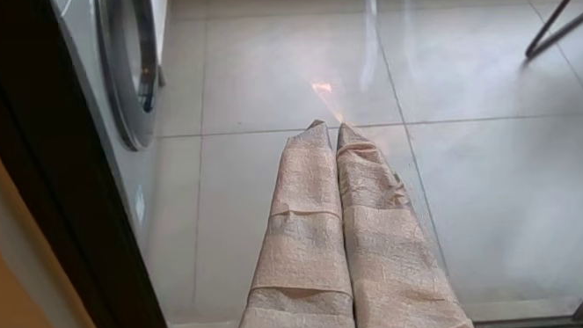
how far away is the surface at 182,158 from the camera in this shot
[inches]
Around 59.7 inches
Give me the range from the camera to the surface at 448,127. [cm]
Around 158.6 centimeters
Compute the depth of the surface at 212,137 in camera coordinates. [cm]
Around 156.4 centimeters
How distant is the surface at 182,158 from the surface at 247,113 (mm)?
Around 230 millimeters
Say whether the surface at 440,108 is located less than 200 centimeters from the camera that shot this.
Yes
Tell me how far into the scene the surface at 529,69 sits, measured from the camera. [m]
Around 1.730 meters
